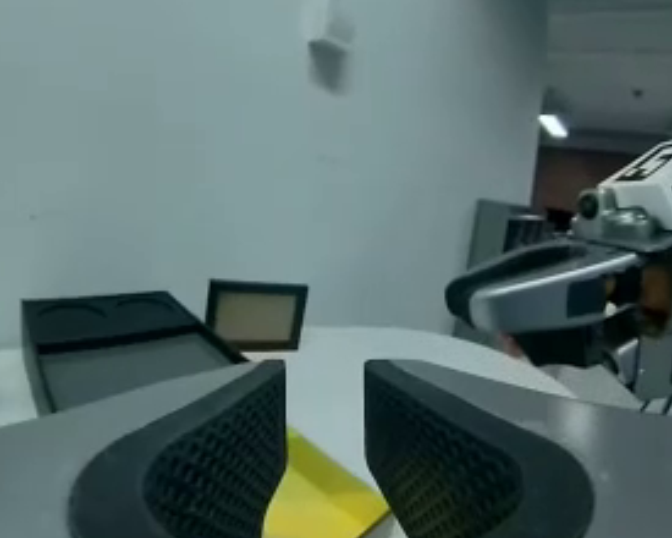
Question: How far from the camera would you say the point at x=514, y=96 is in feet? Number only.
Answer: 5.3

Question: Figure out the depth difference between the point at x=526, y=96 and the closer point at x=401, y=150
Use feet. Number only.
Answer: 2.6

Question: how far apart the point at x=472, y=216 and the point at x=526, y=96
Use feet. Number only.
Answer: 3.0

Question: How far is the point at x=431, y=52 from the point at x=401, y=150 in feet? Number only.
Answer: 1.1

Question: I'm checking: the point at x=472, y=216 further than 9.2 feet from the camera? Answer yes or no.
Answer: No.

